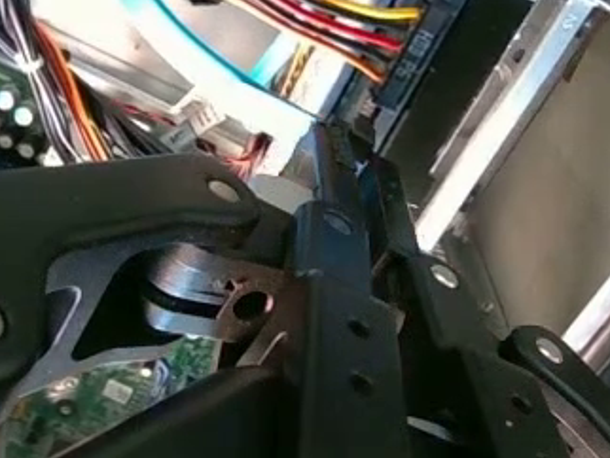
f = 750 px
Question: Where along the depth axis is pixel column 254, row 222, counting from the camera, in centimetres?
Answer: 11.5 centimetres.

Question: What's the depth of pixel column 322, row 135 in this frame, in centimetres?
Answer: 15.3 centimetres.

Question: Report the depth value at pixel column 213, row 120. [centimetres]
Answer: 27.3 centimetres.

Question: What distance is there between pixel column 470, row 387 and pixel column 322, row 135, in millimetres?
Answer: 73 millimetres.

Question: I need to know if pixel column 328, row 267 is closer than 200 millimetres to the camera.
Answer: Yes.

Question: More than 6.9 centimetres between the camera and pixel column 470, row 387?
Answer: Yes.

